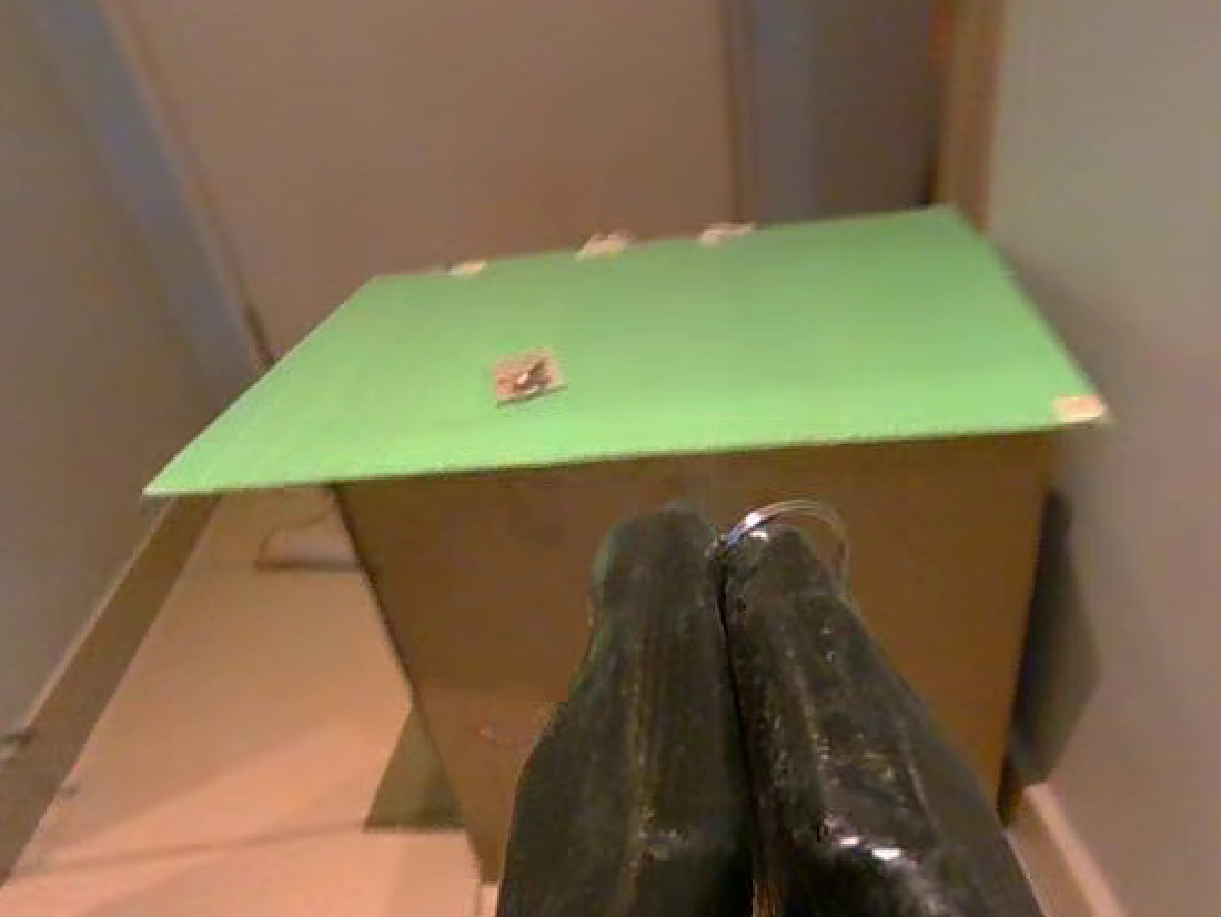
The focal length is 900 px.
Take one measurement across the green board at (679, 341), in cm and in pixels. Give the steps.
Physical size ≈ 61.1 cm
Edge pixels: (267, 373), (1038, 315)
Apparent size = sqrt((1038 - 267)^2 + (373 - 315)^2) = 773 px
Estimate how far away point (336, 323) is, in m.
0.85
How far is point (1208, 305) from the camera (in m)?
0.49
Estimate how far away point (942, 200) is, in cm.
119.9
